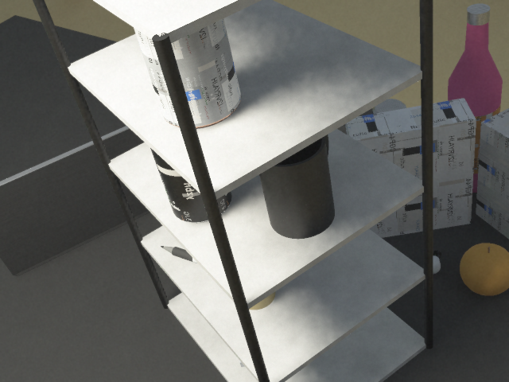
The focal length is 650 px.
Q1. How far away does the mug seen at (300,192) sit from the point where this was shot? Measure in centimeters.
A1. Approx. 59.8 cm.

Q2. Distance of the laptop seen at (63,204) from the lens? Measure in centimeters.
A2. Approx. 101.8 cm.

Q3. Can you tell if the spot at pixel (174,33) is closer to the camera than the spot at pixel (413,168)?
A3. Yes.

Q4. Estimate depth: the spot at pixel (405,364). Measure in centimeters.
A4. Approx. 83.0 cm.

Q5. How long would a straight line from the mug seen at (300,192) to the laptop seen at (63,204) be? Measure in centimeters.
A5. Approx. 54.2 cm.

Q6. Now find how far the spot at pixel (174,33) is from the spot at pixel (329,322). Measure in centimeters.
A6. Approx. 41.9 cm.

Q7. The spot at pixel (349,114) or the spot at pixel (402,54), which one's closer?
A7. The spot at pixel (349,114).

